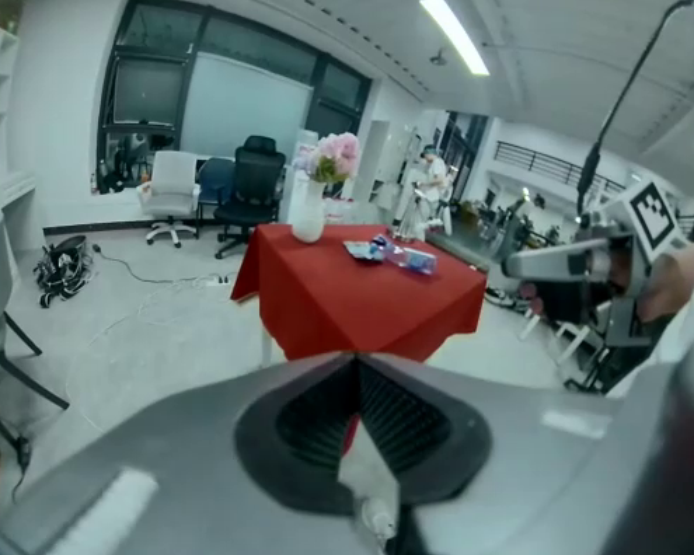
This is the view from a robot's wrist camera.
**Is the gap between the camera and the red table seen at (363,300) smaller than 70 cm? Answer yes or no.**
yes

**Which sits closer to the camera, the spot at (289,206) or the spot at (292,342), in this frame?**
spot at (292,342)

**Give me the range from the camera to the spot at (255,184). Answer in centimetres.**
193

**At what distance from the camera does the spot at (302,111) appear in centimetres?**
248

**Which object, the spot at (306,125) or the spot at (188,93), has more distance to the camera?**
spot at (306,125)

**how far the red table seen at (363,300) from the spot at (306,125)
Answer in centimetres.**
319

